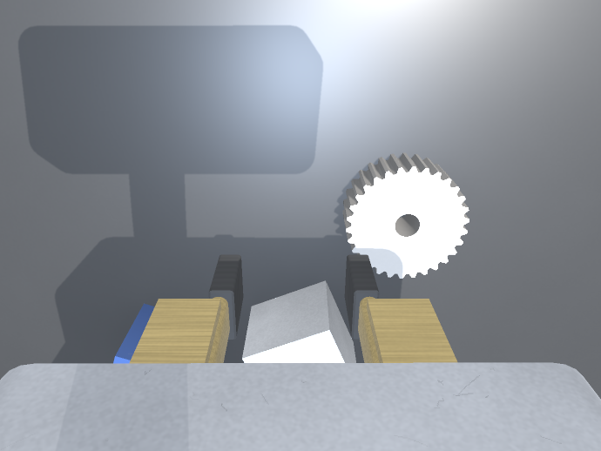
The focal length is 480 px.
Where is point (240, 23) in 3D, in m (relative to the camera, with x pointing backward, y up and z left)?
(-0.136, 0.057, 0.017)

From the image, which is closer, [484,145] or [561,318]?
[484,145]

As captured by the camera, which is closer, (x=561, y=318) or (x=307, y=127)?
(x=307, y=127)

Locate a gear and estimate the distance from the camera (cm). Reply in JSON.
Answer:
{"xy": [395, 198], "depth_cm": 14.2}

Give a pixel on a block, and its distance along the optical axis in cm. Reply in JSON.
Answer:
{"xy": [299, 329], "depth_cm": 15.0}

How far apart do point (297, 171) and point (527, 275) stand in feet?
0.29

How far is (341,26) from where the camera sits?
0.448 ft

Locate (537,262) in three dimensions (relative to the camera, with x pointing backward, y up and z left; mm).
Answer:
(-167, -13, -82)

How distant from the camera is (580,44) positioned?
0.14 meters

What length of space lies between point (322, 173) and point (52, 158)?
86 millimetres

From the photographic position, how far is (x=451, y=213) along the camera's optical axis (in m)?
0.14

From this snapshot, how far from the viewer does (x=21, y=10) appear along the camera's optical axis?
135mm

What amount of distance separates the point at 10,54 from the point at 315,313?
119 mm

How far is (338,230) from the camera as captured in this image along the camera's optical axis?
16.2 centimetres

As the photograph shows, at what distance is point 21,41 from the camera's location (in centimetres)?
13.9

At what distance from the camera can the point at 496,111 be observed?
14.6 centimetres

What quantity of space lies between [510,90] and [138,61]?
0.11 metres

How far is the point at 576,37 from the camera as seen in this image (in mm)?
137
